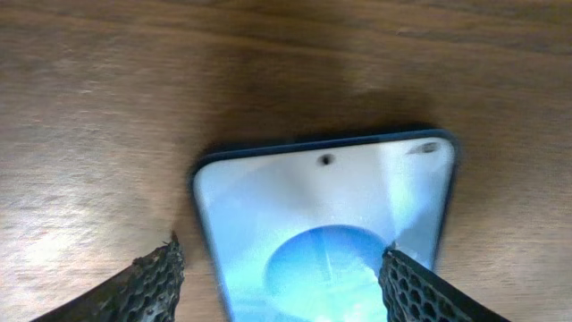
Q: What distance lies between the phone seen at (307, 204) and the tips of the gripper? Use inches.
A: Close to 0.8 in.
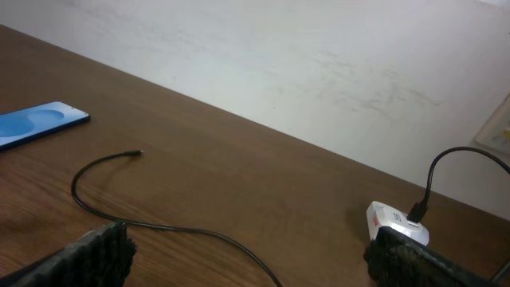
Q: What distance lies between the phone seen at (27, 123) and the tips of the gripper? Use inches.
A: Close to 17.4 in.
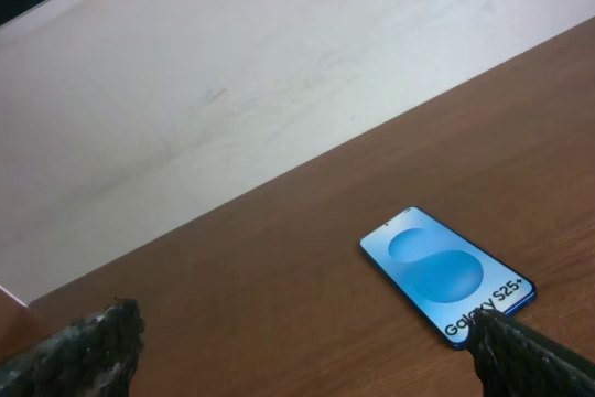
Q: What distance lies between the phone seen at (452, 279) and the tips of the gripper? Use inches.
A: Close to 8.9 in.
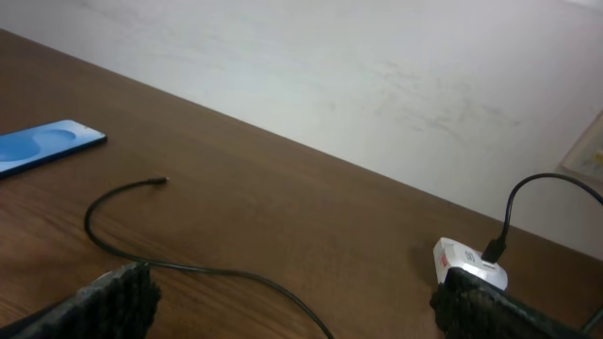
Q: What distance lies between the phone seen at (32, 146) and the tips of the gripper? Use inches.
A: Close to 17.4 in.
